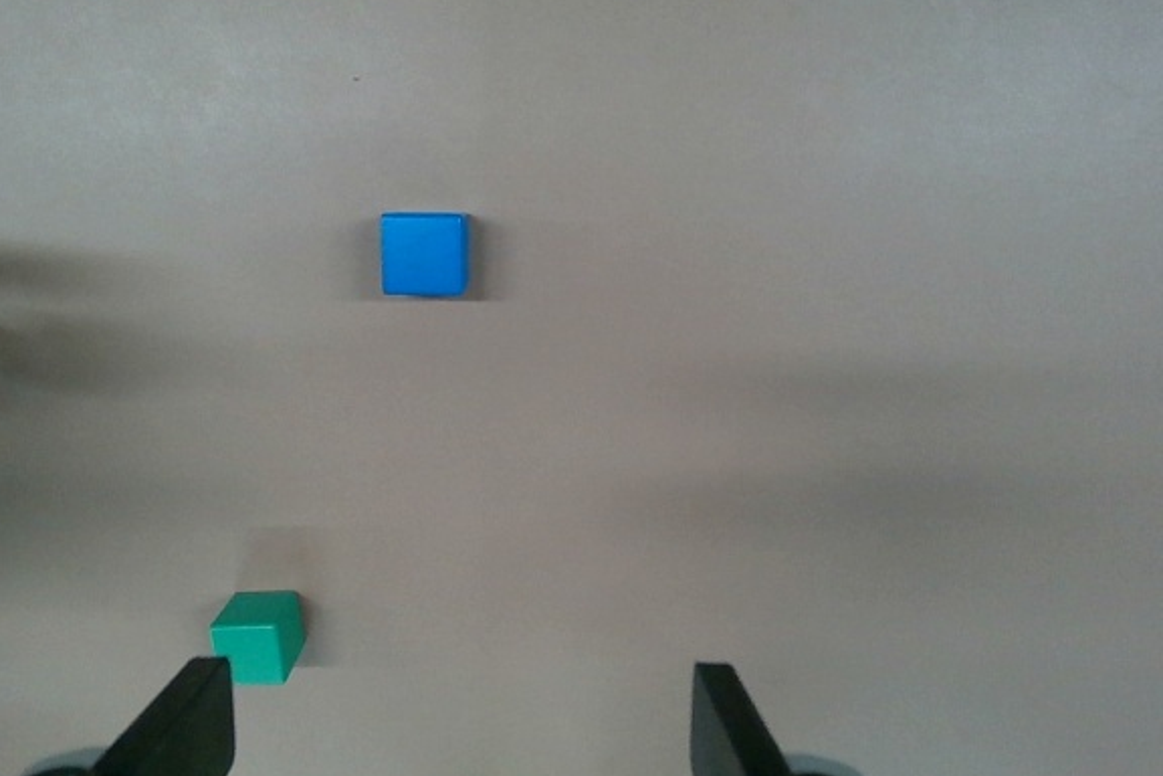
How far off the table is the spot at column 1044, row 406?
Its height is 0.0cm.
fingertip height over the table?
The tips are 39.2cm up.
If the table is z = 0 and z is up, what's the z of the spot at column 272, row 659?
It's 4.7cm up.
